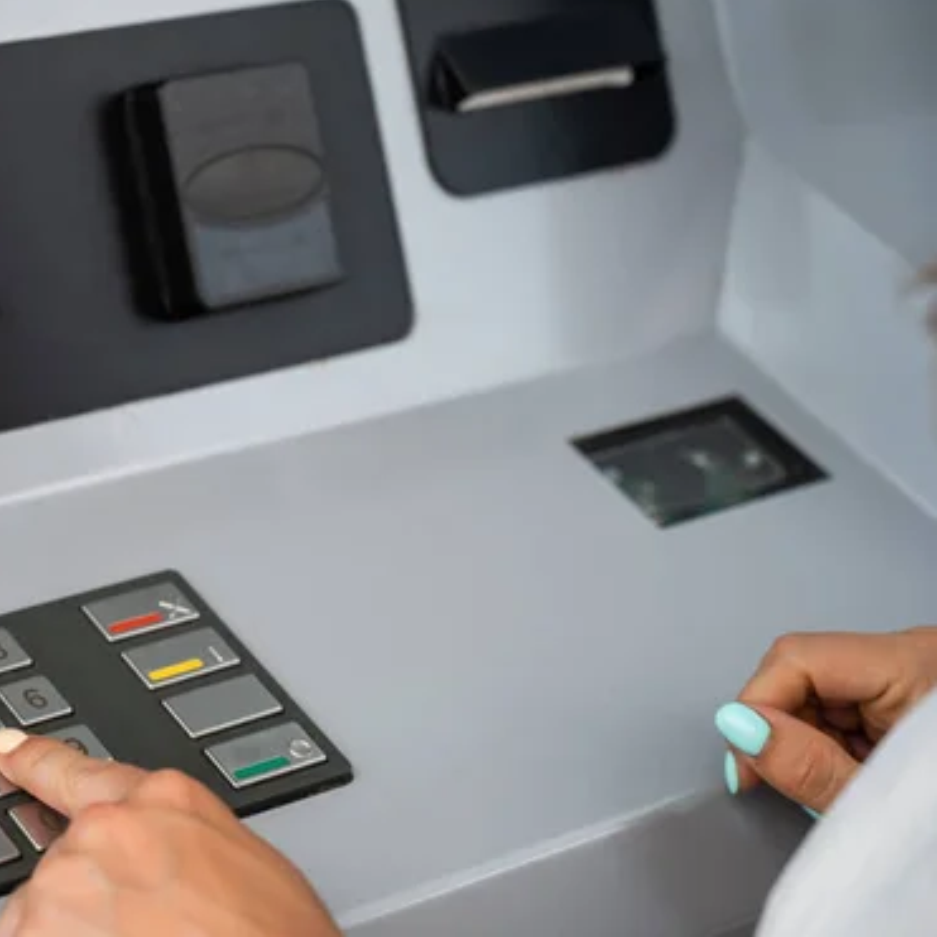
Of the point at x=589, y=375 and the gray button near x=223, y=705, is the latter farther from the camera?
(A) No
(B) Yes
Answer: A
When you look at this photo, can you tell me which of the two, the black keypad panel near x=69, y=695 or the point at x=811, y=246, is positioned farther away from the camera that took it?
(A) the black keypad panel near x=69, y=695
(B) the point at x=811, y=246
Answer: B
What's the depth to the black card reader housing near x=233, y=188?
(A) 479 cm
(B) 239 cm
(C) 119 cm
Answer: C
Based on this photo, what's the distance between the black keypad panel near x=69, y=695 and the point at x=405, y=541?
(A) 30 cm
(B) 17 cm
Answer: B
